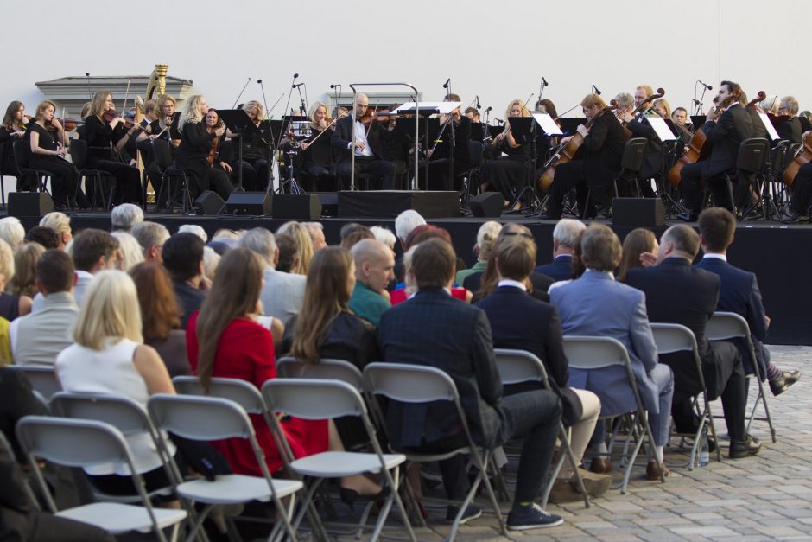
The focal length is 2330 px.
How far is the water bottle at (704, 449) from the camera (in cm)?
1193.4
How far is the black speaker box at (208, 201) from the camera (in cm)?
2553.1
